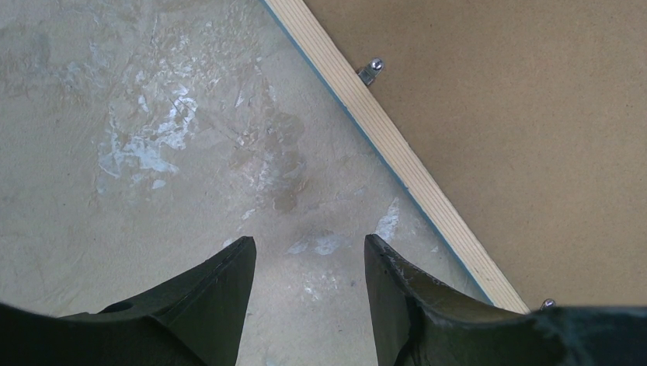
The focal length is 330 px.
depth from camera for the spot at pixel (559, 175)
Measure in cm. 18.7cm
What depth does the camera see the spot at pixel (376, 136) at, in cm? 18.9cm
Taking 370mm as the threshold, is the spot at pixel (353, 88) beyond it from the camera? no
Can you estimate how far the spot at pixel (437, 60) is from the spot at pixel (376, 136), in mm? 53mm
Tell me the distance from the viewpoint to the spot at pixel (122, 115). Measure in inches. 7.4in
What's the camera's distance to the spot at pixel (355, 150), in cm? 19.3cm
